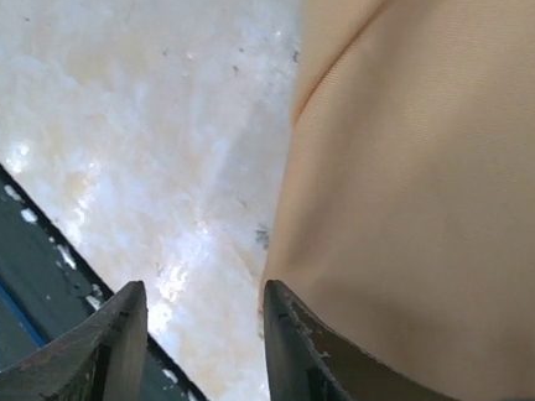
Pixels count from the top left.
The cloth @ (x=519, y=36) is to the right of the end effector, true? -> Yes
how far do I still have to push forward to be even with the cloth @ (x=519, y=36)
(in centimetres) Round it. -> 3 centimetres
